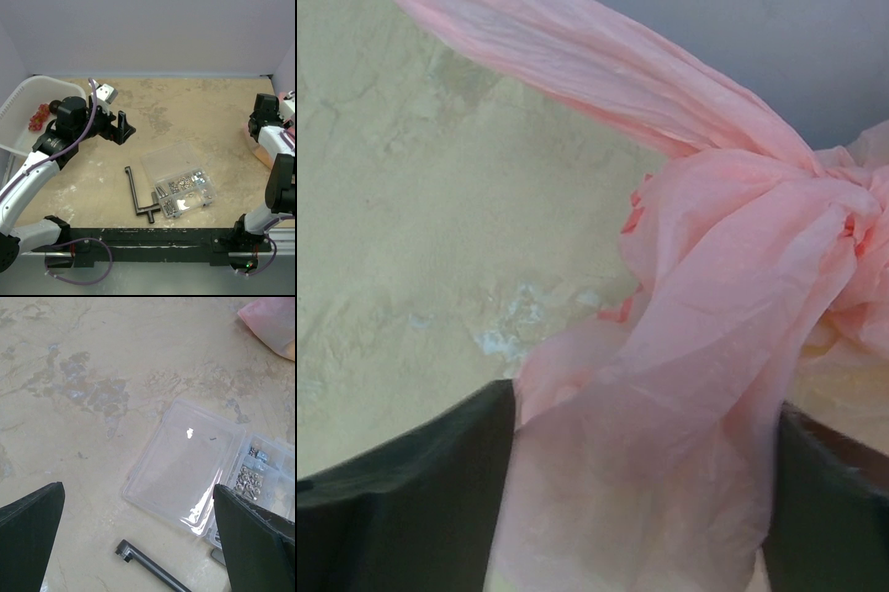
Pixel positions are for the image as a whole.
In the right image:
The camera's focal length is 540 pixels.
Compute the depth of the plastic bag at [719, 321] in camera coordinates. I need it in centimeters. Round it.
11
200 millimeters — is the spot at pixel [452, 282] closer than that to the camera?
No
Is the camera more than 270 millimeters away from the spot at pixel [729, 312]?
No
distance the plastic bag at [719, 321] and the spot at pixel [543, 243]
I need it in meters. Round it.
0.18
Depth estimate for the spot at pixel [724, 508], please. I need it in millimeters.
113
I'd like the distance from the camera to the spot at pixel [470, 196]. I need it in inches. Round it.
12
